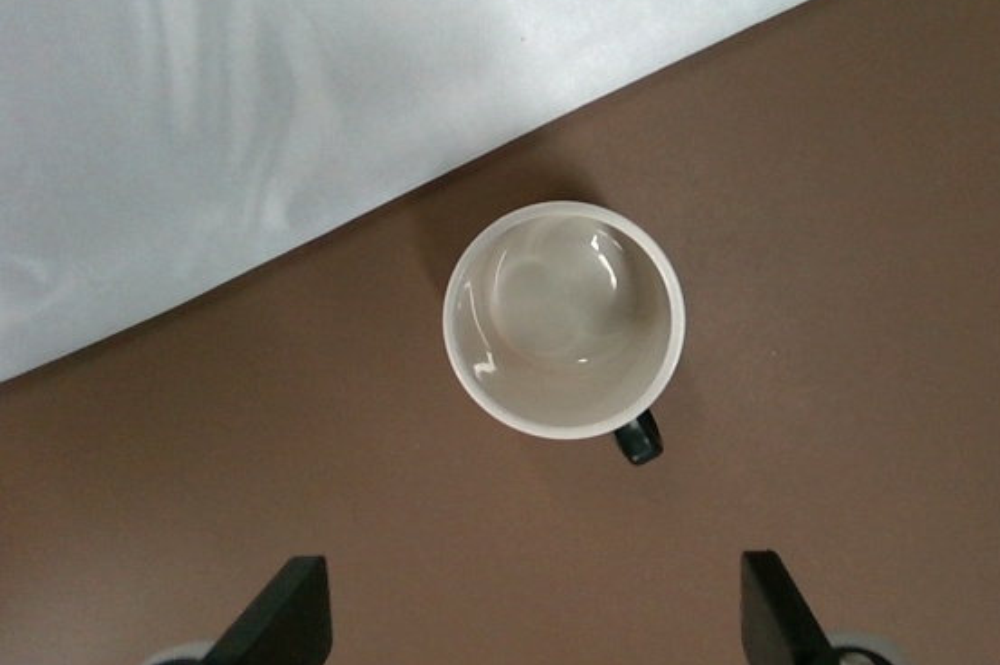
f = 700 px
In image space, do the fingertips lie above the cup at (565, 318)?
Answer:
No.
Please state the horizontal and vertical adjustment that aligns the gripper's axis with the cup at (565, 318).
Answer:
The gripper should go 0.4 centimeters right and 3.1 centimeters up.
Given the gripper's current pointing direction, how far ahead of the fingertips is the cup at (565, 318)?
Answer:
About 20.3 centimeters along the axis.
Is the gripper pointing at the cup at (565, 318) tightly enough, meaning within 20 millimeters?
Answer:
no
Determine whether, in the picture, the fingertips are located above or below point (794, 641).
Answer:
In the picture, the fingertips are above point (794, 641).
